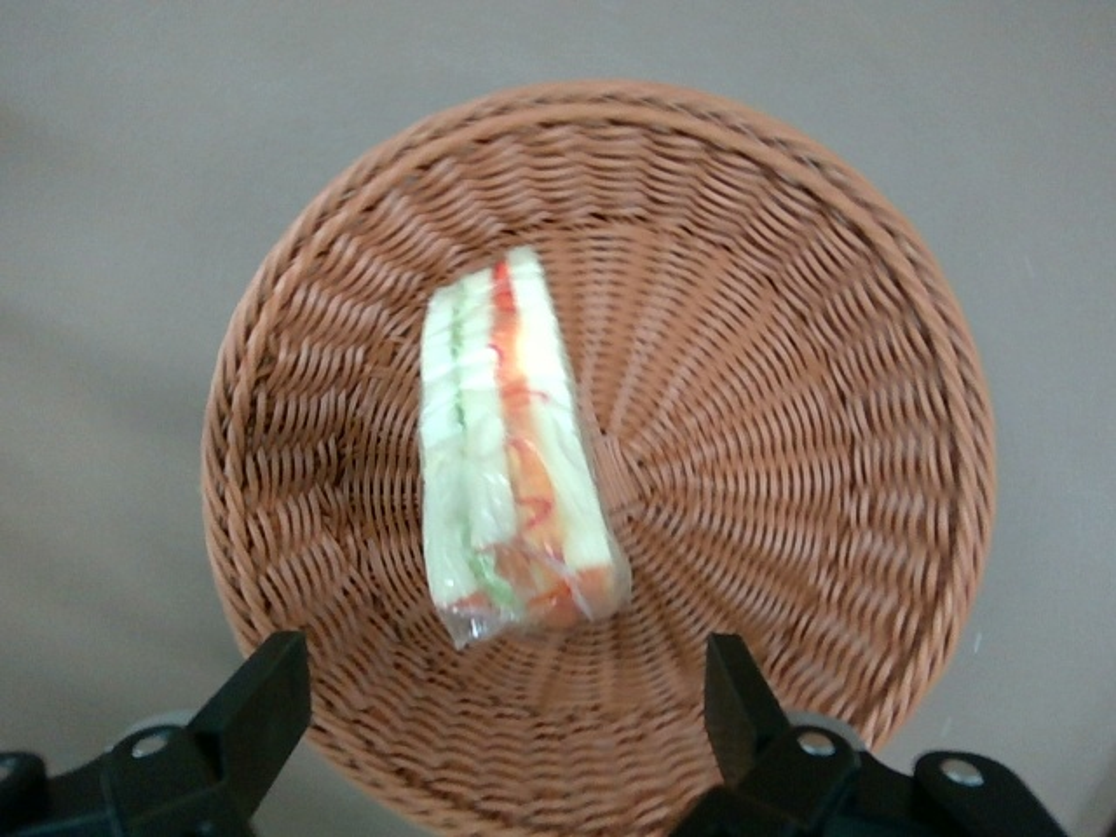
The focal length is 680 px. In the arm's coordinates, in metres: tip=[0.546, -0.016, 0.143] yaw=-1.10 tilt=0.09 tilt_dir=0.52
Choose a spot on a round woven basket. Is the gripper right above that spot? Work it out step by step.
Round woven basket: at (785, 400)
Going straight down, the gripper lands at: (515, 626)
Error right in the picture: about 0.107 m
Error up in the picture: about 0.053 m
Picture right, in the arm's axes = (cos(yaw), sin(yaw)) = (cos(-1.10), sin(-1.10)) = (0.454, -0.891)
Picture up, in the arm's axes = (-sin(yaw), cos(yaw)) = (0.891, 0.454)
Move = error right * picture right + error up * picture up = 0.107 * (0.454, -0.891) + 0.053 * (0.891, 0.454) = (0.096, -0.071) m
New position = tip + move = (0.546, -0.016) + (0.096, -0.071) = (0.642, -0.087) m
Length of the move = sqrt(0.096^2 + (-0.071)^2) = 0.119 m
Lined up (within 0.02 m)? 0.119 >= 0.02, so no
